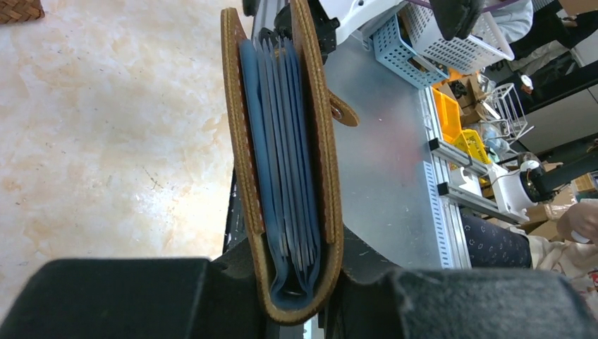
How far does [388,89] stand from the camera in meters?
0.769

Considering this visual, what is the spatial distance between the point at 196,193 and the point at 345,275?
0.339 meters

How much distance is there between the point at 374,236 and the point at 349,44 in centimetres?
45.8

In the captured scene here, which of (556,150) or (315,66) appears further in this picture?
(556,150)

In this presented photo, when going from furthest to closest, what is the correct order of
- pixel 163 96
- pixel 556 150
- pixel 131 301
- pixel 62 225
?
pixel 556 150, pixel 163 96, pixel 62 225, pixel 131 301

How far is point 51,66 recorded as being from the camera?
1.075ft

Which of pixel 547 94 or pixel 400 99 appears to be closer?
pixel 400 99

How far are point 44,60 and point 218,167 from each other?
0.218 meters

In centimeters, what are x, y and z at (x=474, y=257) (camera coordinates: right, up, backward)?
(44.2, -22.8, -78.4)

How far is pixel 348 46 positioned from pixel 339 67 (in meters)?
0.093

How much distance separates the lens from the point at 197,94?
1.406ft

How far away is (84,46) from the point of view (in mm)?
356

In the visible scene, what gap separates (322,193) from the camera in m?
0.070

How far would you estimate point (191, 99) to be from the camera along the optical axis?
1.374ft

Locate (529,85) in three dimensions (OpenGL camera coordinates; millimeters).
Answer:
(2869, 1071, -3824)

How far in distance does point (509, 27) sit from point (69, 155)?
5.854ft

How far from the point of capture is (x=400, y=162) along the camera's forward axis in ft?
2.235

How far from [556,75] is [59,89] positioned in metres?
5.157

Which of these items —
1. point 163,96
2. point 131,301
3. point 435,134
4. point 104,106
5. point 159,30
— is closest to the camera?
point 131,301

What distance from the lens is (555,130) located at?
384.9 centimetres

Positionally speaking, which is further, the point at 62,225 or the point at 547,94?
the point at 547,94

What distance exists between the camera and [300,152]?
72mm

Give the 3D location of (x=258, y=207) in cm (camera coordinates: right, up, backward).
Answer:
(-1.1, -0.9, -7.1)
